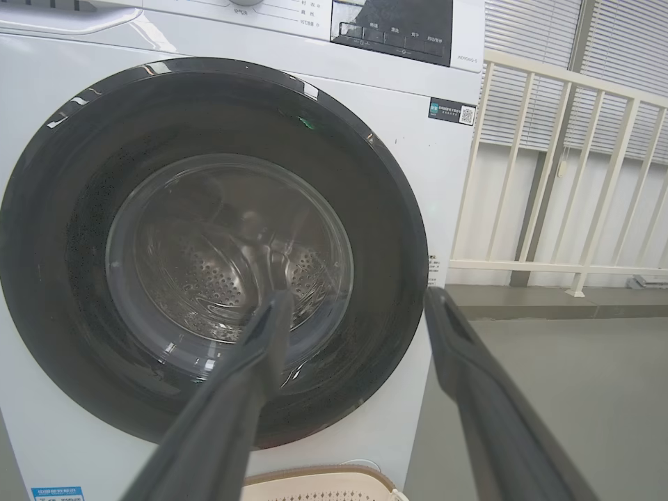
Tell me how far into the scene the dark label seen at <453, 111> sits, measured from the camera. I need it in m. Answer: 0.437 metres.
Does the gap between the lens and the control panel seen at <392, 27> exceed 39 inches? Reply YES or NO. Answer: NO.
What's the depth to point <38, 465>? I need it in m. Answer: 0.463 metres.
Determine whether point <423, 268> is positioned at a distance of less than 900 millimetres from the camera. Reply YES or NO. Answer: YES.
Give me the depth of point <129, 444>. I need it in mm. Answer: 477 millimetres.
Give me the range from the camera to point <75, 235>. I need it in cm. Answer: 38.5 centimetres.
